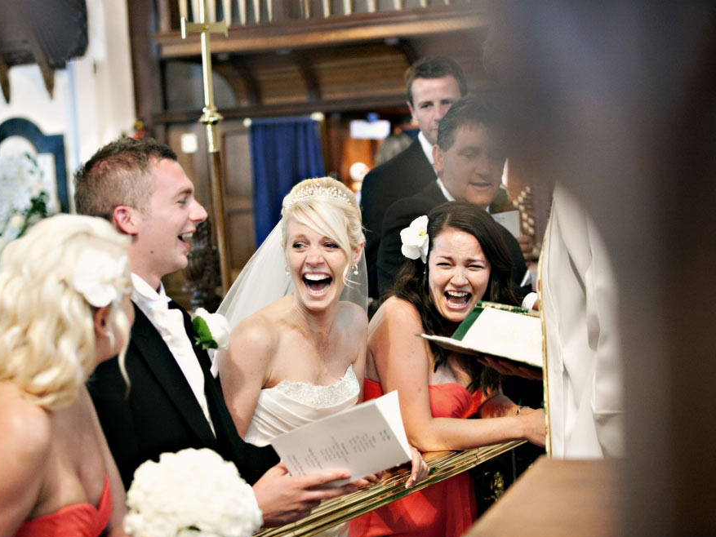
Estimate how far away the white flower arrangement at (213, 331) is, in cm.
215.6
